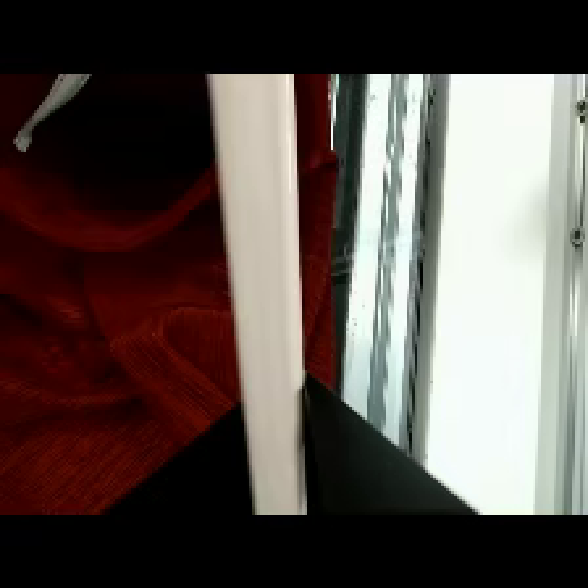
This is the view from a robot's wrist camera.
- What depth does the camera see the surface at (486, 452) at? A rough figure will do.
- ~311 mm
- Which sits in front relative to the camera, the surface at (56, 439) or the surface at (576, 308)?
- the surface at (56, 439)
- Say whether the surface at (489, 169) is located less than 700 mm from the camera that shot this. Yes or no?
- yes
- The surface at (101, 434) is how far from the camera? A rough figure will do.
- ~257 mm
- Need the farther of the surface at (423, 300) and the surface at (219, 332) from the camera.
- the surface at (423, 300)
